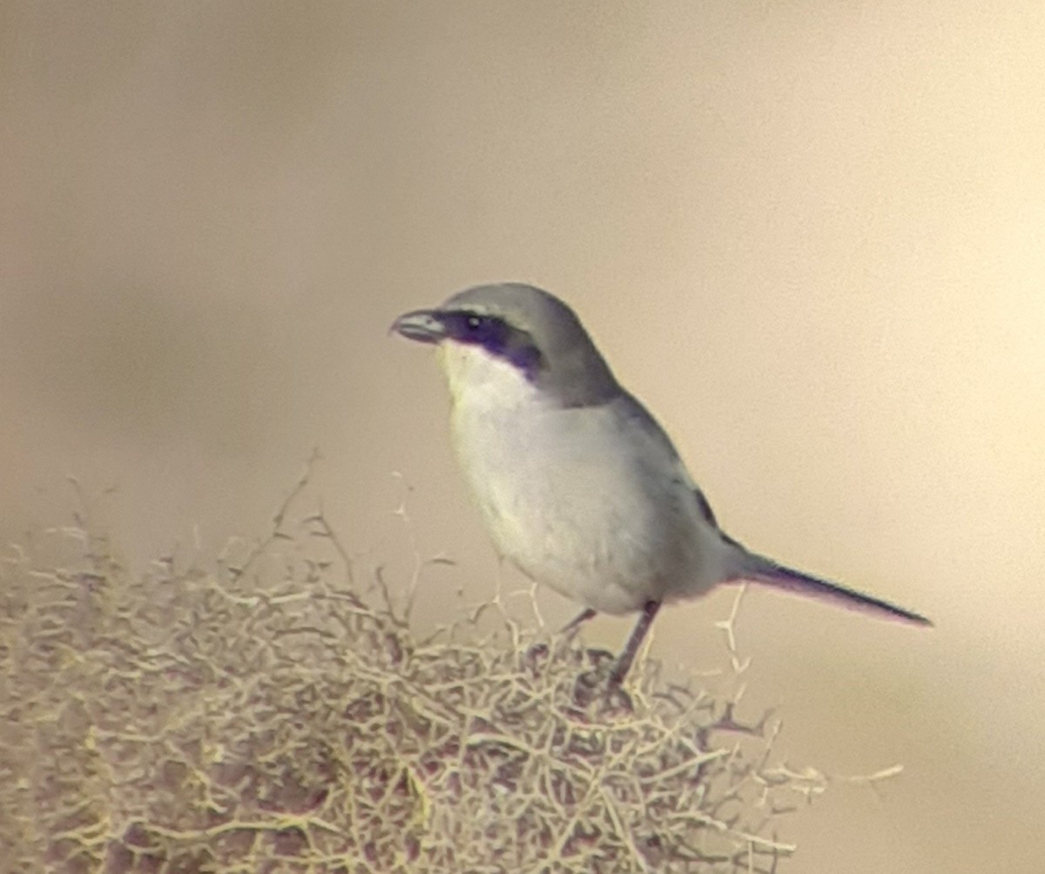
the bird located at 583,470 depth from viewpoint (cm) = 71.4
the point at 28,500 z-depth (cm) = 81.1
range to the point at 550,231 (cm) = 79.3
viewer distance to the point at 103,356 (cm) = 81.0
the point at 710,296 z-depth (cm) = 78.6
